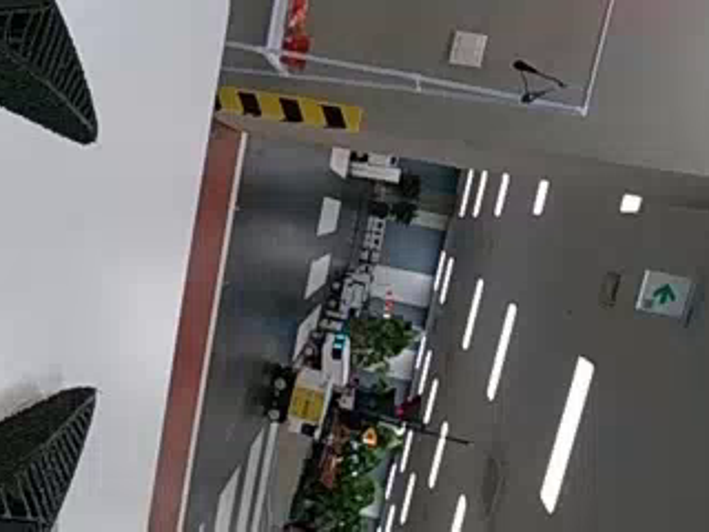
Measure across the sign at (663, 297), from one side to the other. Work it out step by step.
Physical size ~ 20.5 cm
Edge pixels: (661, 313), (668, 276)
Size in pixels = sqrt((668 - 661)**2 + (313 - 276)**2) = 38 px
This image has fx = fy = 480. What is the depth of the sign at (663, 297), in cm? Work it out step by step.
Depth = focal length * physical size / size in pixels = 480 * 20.5 / 38 = 258.9 cm
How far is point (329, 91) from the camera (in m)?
2.014
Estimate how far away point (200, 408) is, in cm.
345.0
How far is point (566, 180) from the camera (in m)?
2.380
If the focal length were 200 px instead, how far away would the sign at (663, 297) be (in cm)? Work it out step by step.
Depth = focal length * physical size / size in pixels = 200 * 20.5 / 38 = 107.9 cm
